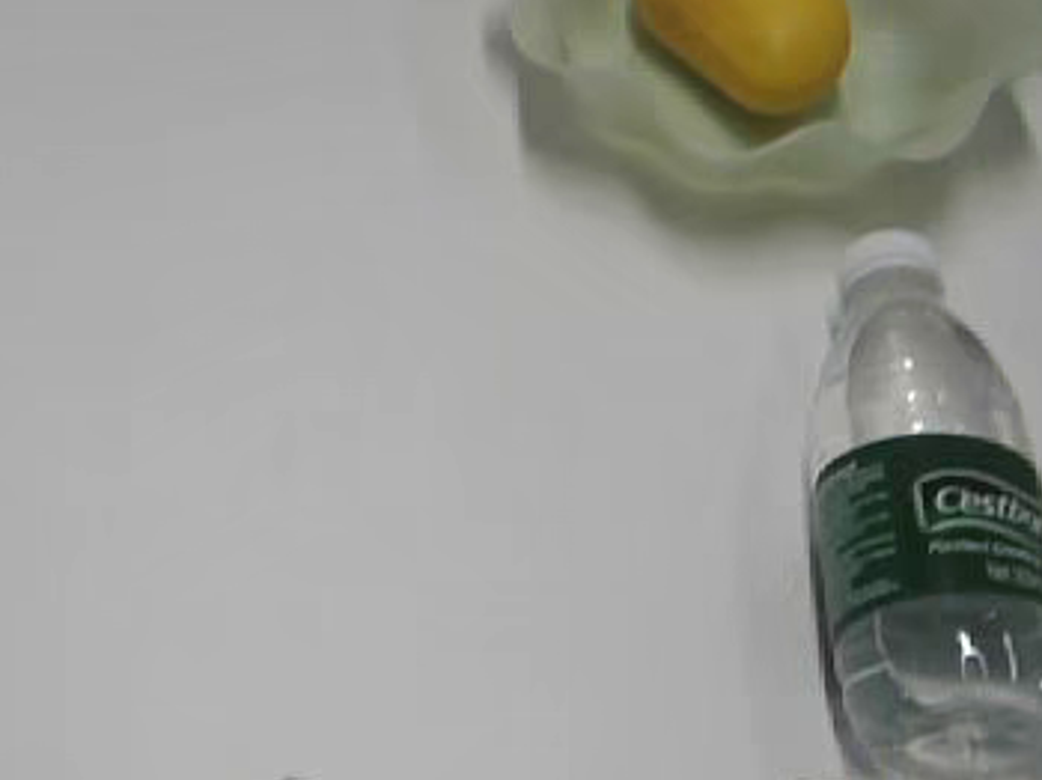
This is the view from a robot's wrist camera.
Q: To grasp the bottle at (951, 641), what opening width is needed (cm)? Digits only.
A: 5.9
